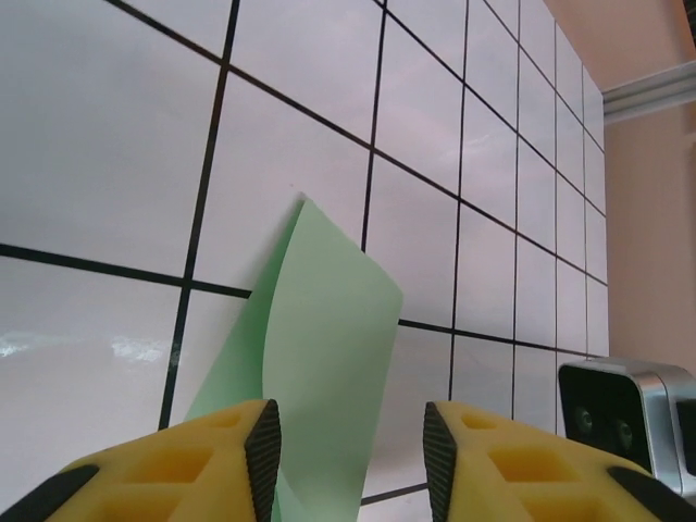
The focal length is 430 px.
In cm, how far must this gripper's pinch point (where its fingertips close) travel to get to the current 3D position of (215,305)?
10.6

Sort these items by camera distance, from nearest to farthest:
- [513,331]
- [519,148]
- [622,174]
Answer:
[513,331]
[519,148]
[622,174]

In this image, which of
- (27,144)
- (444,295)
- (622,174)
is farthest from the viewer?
(622,174)

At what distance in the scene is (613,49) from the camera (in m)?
0.59

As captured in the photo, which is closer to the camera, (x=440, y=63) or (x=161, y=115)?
(x=161, y=115)

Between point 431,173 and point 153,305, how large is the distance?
0.21 meters

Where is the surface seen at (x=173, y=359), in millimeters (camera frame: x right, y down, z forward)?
(-67, 37, 167)

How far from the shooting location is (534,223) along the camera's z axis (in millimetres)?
429

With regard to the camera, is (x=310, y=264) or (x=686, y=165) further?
(x=686, y=165)

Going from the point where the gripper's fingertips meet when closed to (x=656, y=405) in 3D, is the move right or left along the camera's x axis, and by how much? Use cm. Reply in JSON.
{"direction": "right", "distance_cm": 9.9}

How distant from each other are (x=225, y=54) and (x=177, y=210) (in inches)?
3.04

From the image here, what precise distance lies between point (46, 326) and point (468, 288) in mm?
268

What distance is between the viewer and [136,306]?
159mm

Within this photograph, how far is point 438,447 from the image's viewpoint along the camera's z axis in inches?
3.25

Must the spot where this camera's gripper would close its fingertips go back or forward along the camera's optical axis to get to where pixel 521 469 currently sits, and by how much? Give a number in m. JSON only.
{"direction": "back", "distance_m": 0.024}

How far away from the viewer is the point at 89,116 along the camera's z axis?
153 mm

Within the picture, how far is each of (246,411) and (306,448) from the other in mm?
136

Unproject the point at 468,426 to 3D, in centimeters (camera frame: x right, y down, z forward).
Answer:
(2.2, 2.9, 7.6)

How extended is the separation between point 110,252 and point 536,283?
38.1 centimetres

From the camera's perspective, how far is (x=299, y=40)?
22.6cm

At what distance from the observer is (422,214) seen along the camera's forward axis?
29.2 cm

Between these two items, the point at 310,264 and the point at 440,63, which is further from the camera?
the point at 440,63

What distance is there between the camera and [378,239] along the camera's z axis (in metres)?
0.26

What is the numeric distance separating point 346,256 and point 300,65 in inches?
4.07

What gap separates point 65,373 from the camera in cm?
14.2

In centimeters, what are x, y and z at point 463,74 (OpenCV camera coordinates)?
(9.6, -15.3, 34.7)

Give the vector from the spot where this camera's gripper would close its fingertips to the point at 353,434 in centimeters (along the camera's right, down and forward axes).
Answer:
(0.3, 5.7, 13.4)
